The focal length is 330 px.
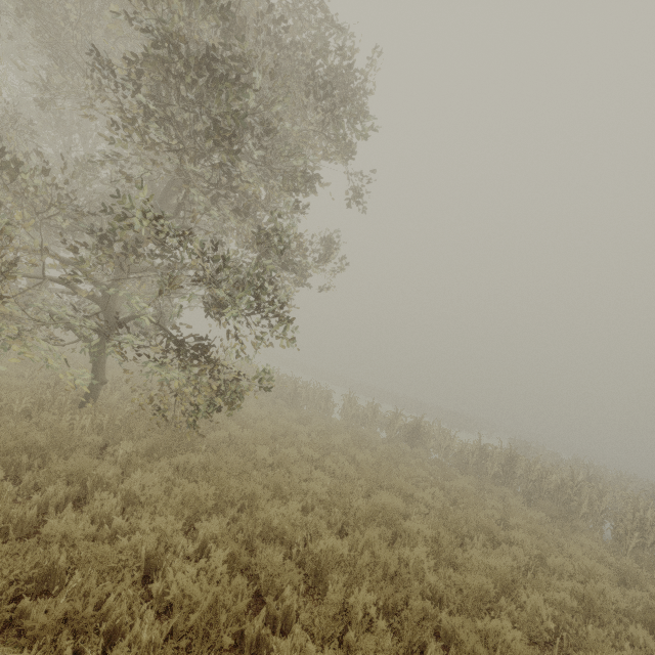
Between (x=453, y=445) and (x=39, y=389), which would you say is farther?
(x=453, y=445)

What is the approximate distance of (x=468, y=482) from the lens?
12.0 m

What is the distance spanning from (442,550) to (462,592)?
72cm

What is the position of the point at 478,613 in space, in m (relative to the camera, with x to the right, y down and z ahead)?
(2.31, 4.38, 5.02)

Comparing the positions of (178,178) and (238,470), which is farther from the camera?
(238,470)

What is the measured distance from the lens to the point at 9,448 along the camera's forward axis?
208 inches

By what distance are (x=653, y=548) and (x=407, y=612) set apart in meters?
11.9

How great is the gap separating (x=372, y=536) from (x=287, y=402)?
40.3 feet

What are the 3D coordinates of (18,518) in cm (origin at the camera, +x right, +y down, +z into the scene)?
(-378, 234, 401)

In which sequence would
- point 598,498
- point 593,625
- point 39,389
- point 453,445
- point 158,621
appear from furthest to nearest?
point 453,445 → point 598,498 → point 39,389 → point 593,625 → point 158,621

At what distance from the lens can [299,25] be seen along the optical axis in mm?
7590

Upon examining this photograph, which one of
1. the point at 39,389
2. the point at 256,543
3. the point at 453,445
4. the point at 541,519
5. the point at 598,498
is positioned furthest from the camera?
the point at 453,445

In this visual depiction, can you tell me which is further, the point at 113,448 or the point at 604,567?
the point at 604,567

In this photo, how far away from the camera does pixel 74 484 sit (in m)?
5.14

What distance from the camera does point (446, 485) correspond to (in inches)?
432

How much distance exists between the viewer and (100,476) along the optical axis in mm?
5367

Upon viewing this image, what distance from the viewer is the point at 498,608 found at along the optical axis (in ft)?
16.5

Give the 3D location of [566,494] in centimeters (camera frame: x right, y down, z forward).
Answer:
(892, 625, 1223)

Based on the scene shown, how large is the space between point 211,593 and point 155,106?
5.98 m

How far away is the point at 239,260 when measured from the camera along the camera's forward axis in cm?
644

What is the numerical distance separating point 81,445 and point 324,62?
9104 mm
